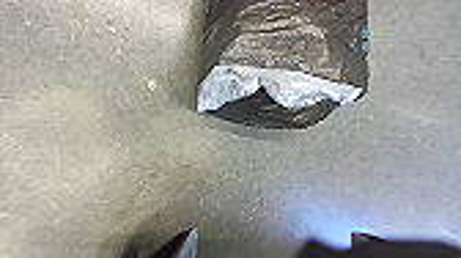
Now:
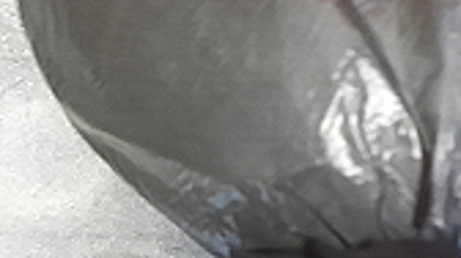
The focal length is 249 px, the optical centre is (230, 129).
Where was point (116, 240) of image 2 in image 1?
[148, 153]
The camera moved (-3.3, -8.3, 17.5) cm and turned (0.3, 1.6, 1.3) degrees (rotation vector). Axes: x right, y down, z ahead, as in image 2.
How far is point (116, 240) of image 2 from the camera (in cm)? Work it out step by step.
Same point in image 1: (148, 153)
Lens distortion: small
Without the rotation = (148, 153) rotated by (-0.3, -1.6, -1.3) degrees = (141, 157)
Parallax in y = 157 − 240 = -83 px
Pixels from centre = 157 − 129 = 28 px
Depth = (focal length × move down − pixels from centre × move ahead) / parallax = (249 × (-8.3) − 28 × 17.5) / (-83) = (-2066.7 − 490) / (-83) = -2556.7 / (-83) = 30.8 cm
